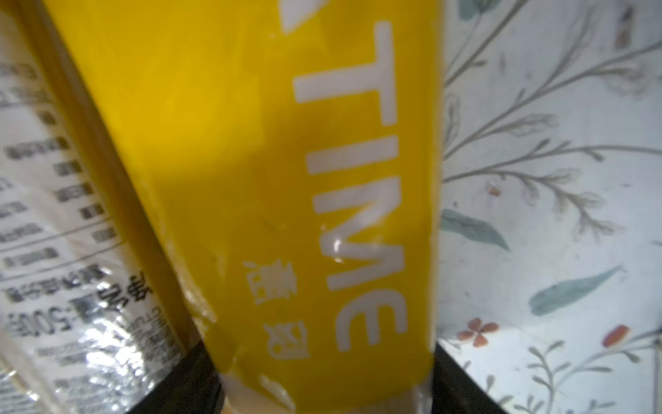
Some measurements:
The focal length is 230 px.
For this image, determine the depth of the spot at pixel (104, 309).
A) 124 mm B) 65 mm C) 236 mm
B
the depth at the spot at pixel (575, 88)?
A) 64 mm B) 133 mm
A
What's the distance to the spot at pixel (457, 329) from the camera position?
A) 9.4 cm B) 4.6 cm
A
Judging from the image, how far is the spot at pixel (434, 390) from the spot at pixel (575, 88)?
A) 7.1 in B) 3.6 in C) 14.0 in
B
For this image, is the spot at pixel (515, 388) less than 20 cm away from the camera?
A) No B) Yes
B
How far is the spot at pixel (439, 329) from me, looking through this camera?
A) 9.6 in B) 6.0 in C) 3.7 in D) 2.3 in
C
